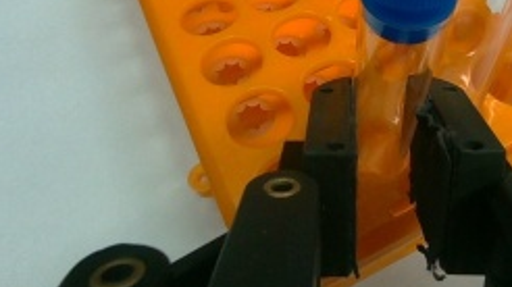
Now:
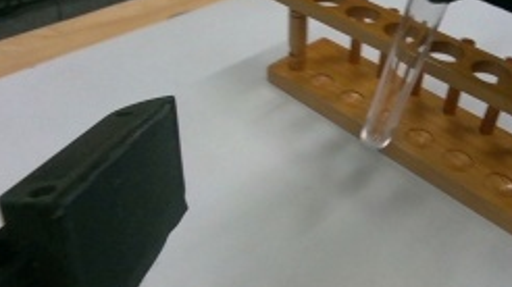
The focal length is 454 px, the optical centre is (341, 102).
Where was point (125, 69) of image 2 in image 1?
out of view
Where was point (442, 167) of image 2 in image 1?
out of view
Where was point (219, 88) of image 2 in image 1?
out of view
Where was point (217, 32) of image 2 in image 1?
out of view
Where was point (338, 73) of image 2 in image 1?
out of view
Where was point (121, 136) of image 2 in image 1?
on the gripper
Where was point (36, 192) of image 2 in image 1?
on the gripper
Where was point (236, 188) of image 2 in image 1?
out of view
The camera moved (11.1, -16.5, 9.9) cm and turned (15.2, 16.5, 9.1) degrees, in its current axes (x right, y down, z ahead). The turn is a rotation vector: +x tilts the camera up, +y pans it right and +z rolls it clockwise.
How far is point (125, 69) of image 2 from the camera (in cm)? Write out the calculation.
Same point in image 1: out of view, so can't triangulate
Depth ≈ 36.8 cm
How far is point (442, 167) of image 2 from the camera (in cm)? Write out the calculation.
Same point in image 1: out of view, so can't triangulate
Depth ≈ 28.8 cm
